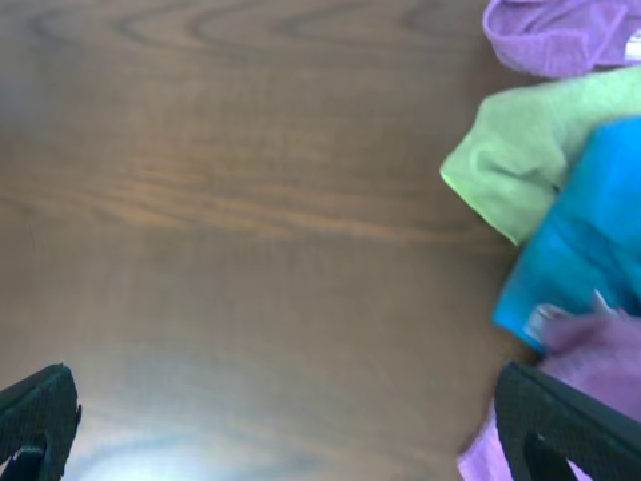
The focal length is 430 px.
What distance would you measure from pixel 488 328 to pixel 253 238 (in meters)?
0.21

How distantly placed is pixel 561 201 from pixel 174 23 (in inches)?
17.30

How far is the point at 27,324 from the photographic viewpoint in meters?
0.37

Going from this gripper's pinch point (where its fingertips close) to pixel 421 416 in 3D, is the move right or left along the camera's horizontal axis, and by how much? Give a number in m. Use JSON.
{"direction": "right", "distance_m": 0.086}

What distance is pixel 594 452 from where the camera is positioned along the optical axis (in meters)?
0.07

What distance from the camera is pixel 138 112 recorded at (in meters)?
0.44

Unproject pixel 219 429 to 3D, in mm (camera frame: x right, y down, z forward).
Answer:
(-81, 151, 339)

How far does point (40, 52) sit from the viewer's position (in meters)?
0.48

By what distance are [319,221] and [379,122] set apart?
0.12 metres

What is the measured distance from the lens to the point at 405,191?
0.41 meters

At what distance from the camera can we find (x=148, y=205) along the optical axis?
1.335ft

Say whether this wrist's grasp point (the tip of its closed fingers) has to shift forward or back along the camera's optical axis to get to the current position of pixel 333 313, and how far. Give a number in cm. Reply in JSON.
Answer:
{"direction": "forward", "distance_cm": 27.5}

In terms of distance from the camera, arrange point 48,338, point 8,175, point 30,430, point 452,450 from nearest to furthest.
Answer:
point 30,430 → point 452,450 → point 48,338 → point 8,175

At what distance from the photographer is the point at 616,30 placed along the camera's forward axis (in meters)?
0.42

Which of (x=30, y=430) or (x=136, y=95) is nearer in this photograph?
(x=30, y=430)

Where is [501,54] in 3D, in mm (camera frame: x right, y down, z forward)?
(174, -181, 435)

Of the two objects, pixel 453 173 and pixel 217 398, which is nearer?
pixel 217 398

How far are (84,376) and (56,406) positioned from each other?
31.9 centimetres

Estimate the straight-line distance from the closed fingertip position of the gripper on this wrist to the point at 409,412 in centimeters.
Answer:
27.9

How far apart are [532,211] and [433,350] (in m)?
0.15

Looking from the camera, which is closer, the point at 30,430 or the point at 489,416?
the point at 30,430

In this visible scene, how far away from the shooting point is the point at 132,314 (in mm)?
371

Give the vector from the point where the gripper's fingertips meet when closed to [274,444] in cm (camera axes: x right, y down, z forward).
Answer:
(-2.7, 12.4, 24.1)

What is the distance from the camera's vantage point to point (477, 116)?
1.314 feet

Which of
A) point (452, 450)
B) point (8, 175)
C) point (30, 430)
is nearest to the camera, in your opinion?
point (30, 430)

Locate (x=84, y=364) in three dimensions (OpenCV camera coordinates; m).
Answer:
(-0.204, 0.107, 0.356)

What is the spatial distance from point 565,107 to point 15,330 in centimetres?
51.7
